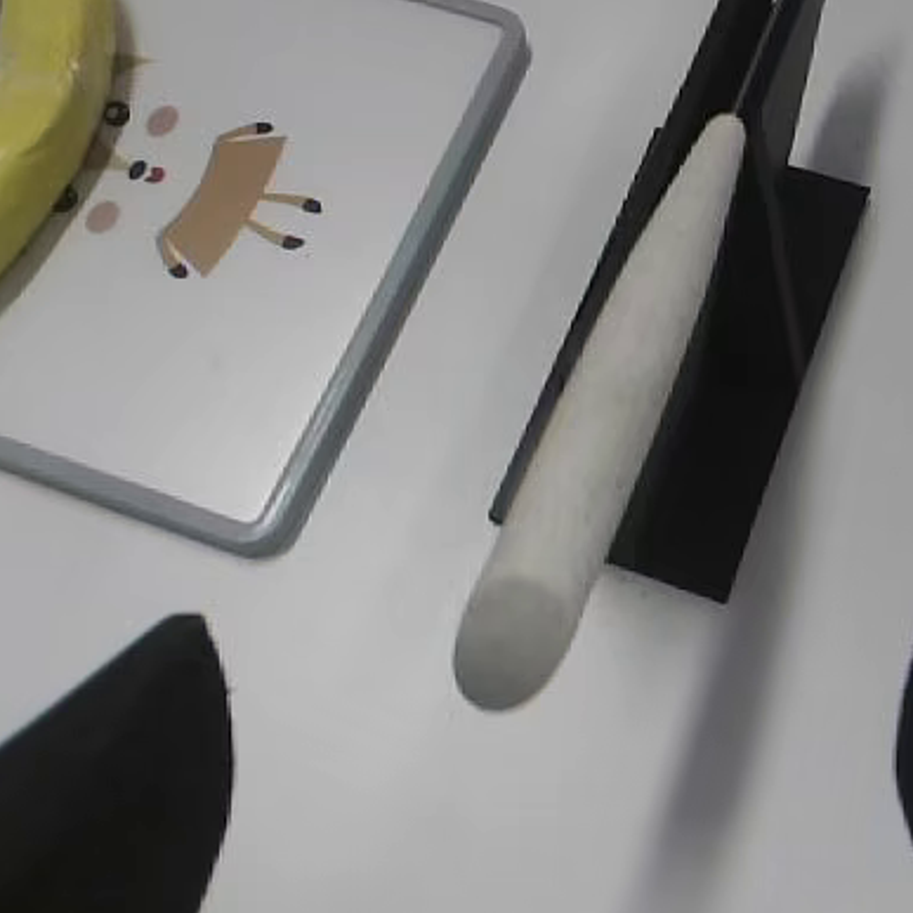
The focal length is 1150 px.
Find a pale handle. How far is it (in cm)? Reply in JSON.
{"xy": [555, 541], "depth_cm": 19.4}
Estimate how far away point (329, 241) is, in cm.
39.1
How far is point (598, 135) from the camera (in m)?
0.41
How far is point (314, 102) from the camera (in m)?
0.41
